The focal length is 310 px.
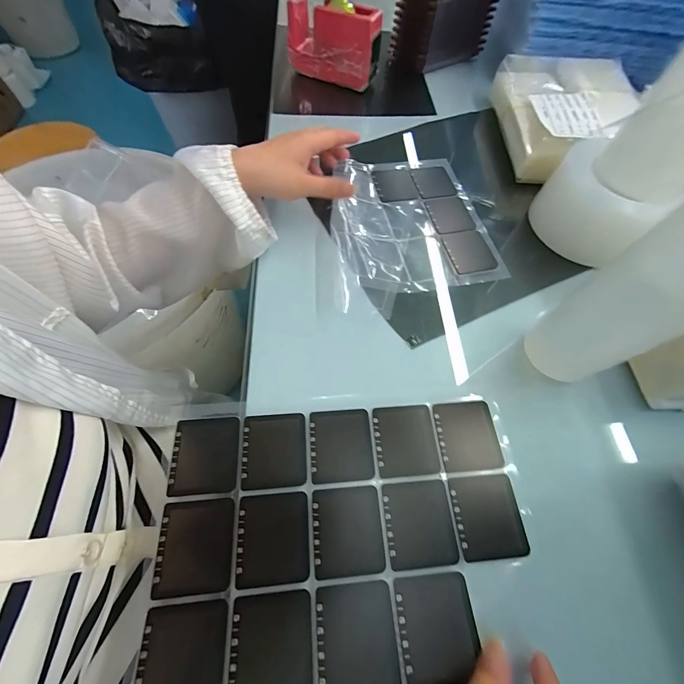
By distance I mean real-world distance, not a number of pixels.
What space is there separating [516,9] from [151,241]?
2.081 ft

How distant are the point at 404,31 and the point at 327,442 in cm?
62.9

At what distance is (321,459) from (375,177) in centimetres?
34.2

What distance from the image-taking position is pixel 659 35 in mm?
438

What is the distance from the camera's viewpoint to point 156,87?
3.379 feet

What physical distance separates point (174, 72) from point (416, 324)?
1.235 m

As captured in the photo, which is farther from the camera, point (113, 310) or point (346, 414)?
point (113, 310)

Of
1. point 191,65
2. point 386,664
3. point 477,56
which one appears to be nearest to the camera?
point 386,664

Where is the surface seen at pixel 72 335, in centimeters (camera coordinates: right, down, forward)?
(-23.3, -0.6, 27.0)

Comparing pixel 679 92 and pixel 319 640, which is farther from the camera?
pixel 679 92

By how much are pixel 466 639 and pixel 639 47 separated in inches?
29.60

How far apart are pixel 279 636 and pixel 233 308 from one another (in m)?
0.678

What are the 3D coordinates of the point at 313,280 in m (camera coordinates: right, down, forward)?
(-0.034, -0.073, 0.368)

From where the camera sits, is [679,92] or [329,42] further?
[329,42]

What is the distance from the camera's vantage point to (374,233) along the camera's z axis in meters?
0.352

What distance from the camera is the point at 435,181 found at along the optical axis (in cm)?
39.6

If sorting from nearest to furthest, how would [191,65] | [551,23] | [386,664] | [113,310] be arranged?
1. [386,664]
2. [113,310]
3. [551,23]
4. [191,65]

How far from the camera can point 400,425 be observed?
0.263 metres

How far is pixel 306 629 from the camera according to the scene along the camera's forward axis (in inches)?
7.86

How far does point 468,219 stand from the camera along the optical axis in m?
0.372

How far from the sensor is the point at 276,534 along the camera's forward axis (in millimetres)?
223

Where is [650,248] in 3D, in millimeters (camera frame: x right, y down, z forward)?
(191, -58, 193)

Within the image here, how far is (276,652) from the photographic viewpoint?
0.633 feet
